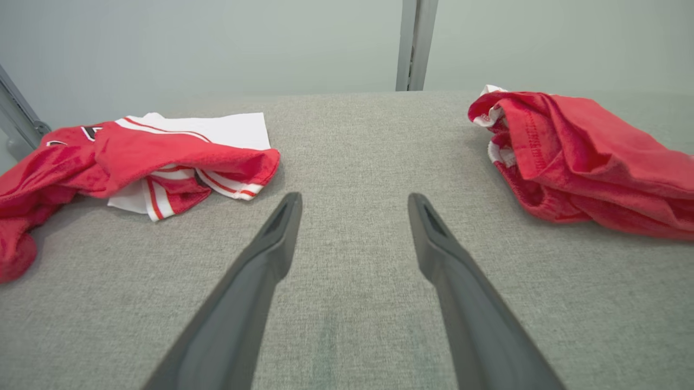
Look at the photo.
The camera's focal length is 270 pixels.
Input: I'm trying to tell which is farther from the camera, the surface at <231, 75> or the surface at <461, 224>.
Output: the surface at <231, 75>
Input: Checking: how far is the surface at <392, 161> from my camera right now? Roughly is fine.
Output: 25 cm
Input: What is the distance between the surface at <457, 128> and the surface at <452, 219>, measured point to point? Roughly is fine.
Output: 14 cm
Input: ok so the surface at <320, 370> and the surface at <457, 128>, which one is further away from the camera in this shot
Output: the surface at <457, 128>
